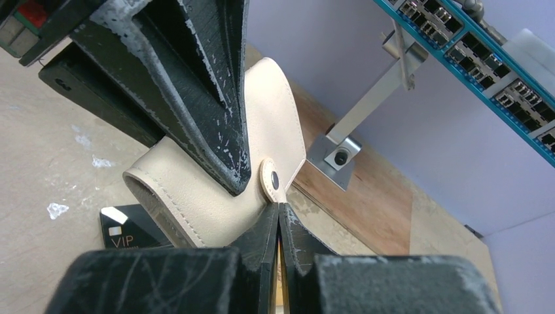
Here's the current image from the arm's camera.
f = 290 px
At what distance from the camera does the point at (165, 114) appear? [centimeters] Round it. about 9 centimeters
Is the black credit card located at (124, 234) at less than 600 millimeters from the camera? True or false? true
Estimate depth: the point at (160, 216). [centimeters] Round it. about 10 centimeters
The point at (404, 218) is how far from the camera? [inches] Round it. about 23 inches
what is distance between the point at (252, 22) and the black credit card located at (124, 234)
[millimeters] about 529 millimeters
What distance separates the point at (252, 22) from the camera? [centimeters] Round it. about 64 centimeters
